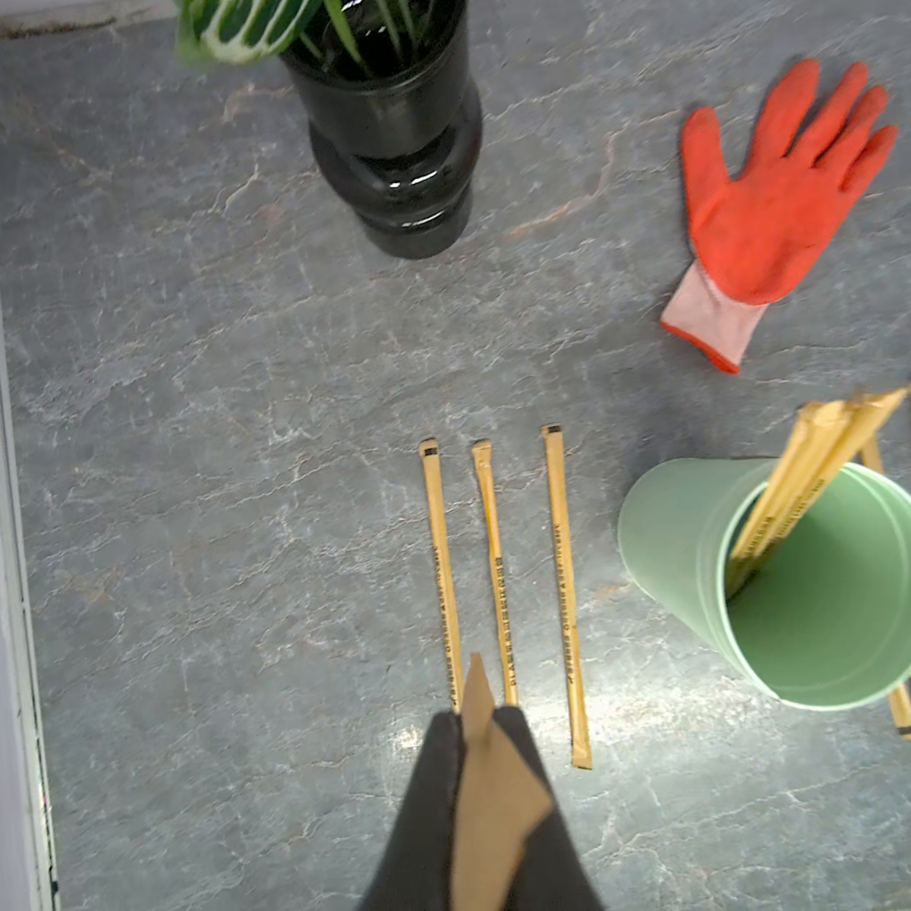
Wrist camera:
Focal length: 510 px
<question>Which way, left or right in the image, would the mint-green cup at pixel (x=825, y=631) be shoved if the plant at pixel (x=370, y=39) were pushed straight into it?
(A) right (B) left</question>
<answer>A</answer>
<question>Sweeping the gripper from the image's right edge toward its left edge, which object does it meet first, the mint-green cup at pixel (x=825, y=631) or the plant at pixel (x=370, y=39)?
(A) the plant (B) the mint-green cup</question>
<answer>B</answer>
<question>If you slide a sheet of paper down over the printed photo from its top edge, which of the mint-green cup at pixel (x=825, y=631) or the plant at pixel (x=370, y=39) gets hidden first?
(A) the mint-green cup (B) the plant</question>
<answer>B</answer>
